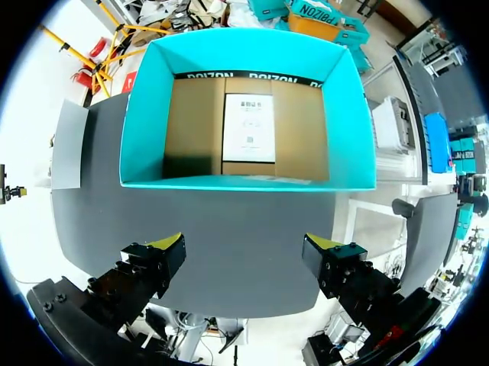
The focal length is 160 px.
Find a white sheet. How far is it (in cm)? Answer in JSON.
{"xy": [248, 126], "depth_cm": 34.8}
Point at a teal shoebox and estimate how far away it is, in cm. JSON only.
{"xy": [244, 53], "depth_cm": 25.9}
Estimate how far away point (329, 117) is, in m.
0.329
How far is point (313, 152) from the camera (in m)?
0.347
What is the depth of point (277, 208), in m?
0.352
